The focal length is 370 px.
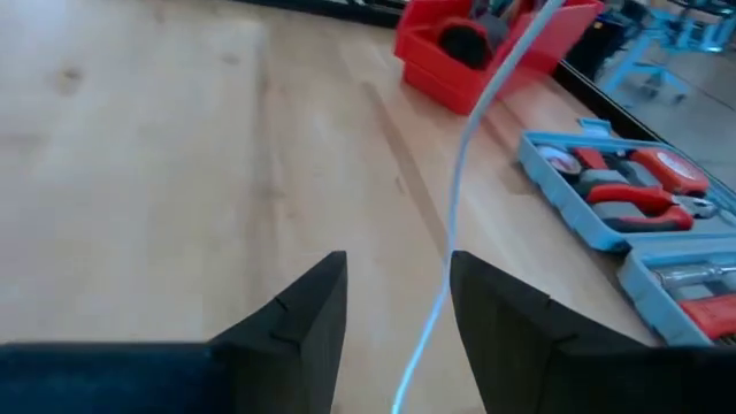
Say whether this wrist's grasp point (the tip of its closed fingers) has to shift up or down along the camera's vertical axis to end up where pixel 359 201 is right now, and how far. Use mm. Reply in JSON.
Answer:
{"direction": "up", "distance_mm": 22}

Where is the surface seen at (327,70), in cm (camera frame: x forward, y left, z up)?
(35.5, 3.8, 12.9)

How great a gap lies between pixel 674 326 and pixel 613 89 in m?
3.448

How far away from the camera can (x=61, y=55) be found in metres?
0.266

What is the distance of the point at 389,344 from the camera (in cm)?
17.3

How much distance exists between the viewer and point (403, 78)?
379mm

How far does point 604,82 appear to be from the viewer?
2.964 m

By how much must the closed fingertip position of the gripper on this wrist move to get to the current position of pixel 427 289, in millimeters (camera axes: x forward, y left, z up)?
(92, -22, -26)

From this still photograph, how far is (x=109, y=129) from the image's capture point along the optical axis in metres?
0.226

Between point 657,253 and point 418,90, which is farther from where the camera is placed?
point 418,90

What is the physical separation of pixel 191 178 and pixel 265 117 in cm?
8.2

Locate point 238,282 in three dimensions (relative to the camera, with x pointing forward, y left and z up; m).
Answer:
(0.176, 0.060, -0.036)

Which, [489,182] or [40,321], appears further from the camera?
[489,182]

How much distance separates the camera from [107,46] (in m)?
0.289

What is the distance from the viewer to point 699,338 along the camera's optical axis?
0.640 feet

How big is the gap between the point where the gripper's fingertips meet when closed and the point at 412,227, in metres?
0.125

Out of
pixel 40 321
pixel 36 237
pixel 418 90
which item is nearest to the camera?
pixel 40 321

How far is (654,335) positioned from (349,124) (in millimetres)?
245

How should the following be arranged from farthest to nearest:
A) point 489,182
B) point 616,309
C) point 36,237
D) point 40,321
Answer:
point 489,182
point 616,309
point 36,237
point 40,321

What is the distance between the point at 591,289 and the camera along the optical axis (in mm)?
233

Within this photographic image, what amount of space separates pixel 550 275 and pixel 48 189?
0.927 ft

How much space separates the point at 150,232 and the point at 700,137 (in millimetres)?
3916

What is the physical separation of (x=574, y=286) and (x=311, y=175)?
18.0 cm

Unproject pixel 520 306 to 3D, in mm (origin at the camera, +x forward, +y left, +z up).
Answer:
(71, -29, -19)

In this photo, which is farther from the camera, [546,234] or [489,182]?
[489,182]

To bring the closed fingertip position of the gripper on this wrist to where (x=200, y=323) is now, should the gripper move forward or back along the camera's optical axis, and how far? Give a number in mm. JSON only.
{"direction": "forward", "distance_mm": 48}

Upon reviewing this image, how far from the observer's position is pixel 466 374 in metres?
0.172
